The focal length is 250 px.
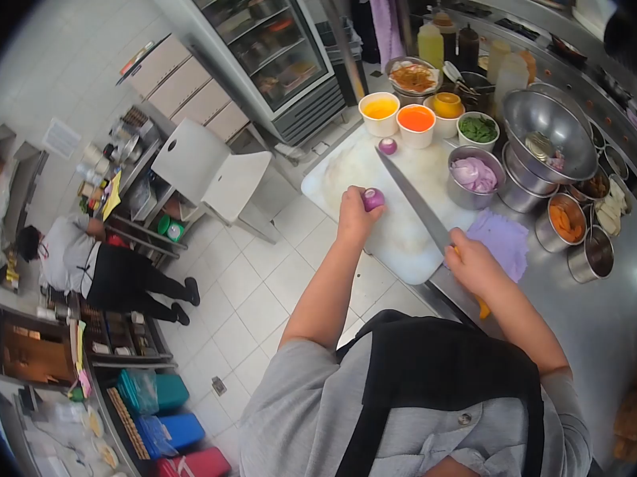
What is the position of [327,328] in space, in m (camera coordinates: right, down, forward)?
(0.014, 0.150, 0.389)

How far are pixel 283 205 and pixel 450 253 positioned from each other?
1515 millimetres

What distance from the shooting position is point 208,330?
5.206 ft

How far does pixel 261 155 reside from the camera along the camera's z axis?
1.288 metres

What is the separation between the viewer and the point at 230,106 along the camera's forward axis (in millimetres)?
1247

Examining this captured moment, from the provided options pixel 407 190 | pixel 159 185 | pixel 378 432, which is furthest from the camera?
pixel 159 185

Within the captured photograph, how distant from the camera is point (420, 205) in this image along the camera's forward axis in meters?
0.395

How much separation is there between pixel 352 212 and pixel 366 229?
4.1 cm

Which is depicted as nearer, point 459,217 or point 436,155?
point 459,217

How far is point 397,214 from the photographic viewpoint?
51.1 centimetres

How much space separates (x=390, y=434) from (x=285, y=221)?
1.611 metres

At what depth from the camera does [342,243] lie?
1.442 ft

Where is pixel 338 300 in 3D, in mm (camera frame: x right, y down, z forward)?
(34, 105, 408)

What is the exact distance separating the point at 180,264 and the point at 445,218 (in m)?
2.033

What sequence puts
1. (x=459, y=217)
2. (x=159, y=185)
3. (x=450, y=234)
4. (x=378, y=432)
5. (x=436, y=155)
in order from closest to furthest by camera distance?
(x=378, y=432) → (x=450, y=234) → (x=459, y=217) → (x=436, y=155) → (x=159, y=185)

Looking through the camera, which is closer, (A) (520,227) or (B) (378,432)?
(B) (378,432)

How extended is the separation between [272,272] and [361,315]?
0.620 metres

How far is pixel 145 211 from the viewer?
4.765 ft

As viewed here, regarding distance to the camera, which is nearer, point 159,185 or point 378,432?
point 378,432

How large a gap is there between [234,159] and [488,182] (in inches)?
53.75

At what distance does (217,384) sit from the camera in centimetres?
141.4

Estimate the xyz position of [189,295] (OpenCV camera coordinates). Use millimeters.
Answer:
(-1031, 440, 1726)

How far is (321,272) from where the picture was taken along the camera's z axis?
0.425 metres
